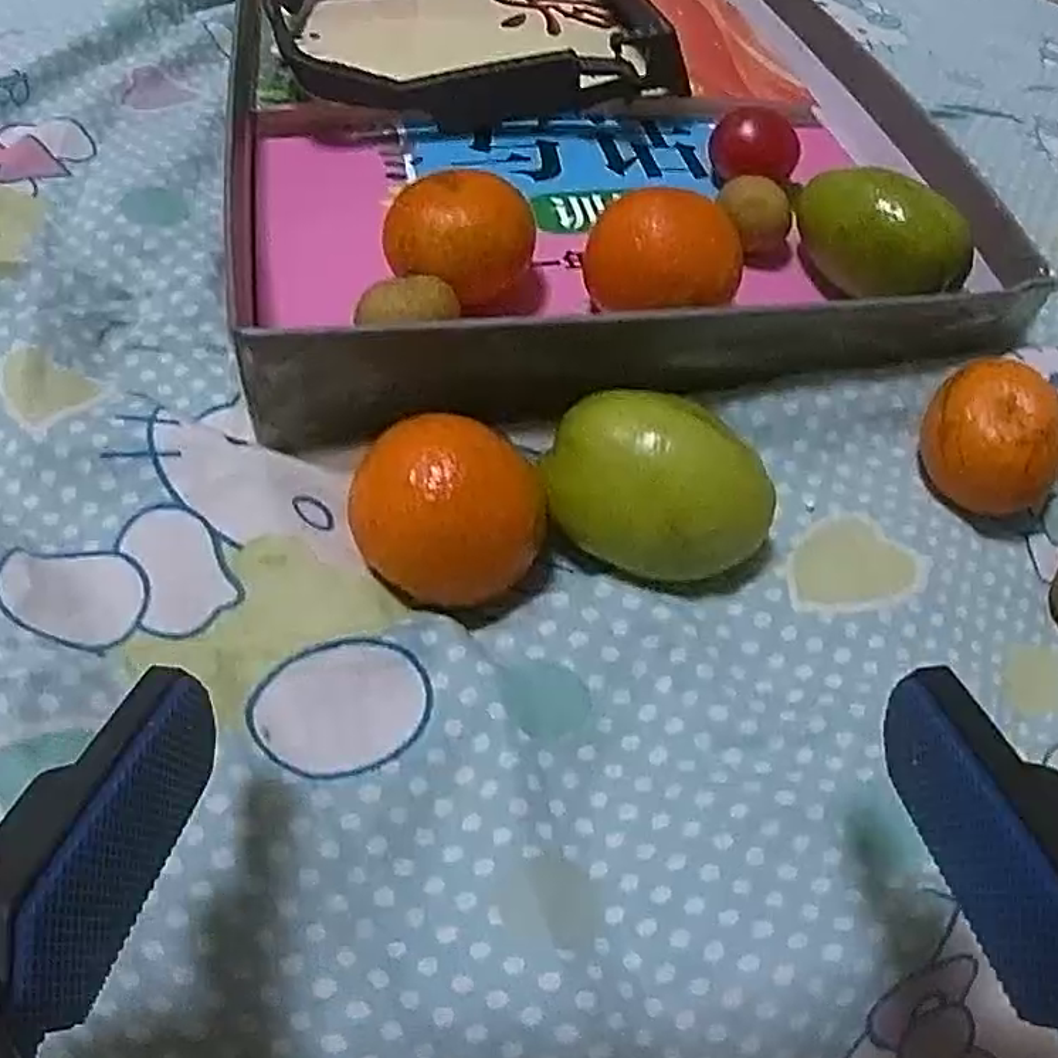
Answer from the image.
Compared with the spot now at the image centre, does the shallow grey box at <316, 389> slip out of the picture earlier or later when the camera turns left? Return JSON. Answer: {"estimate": "later"}
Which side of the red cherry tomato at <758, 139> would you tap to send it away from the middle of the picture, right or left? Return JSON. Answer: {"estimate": "left"}
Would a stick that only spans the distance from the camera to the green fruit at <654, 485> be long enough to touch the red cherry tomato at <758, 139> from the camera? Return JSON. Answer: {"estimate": "no"}
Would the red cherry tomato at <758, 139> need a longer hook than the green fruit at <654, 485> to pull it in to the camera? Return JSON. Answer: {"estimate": "yes"}
